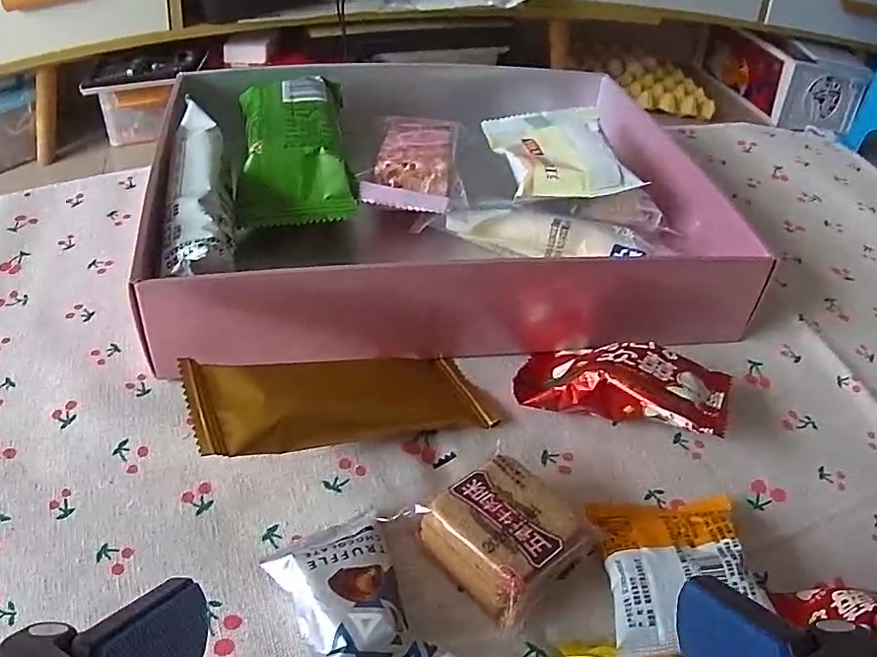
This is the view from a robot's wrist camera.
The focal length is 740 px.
Q: Reading the image from right to left, which do you come to first, the gold bar or the biscuit pack?
1) the biscuit pack 2) the gold bar
A: 1
Q: If the silver truffle packet near (363, 609) is to end up where the biscuit pack is now, must it go left or right in the camera view?
1) left 2) right
A: 2
Q: If the photo is trimmed a little at a time from the bottom, which of the biscuit pack or the gold bar gets cut off first?
1) the gold bar 2) the biscuit pack
A: 2
Q: A person faces the camera. To push the red packet near (630, 384) toward the gold bar, which way should they slide it, their left or right?
1) left 2) right
A: 2
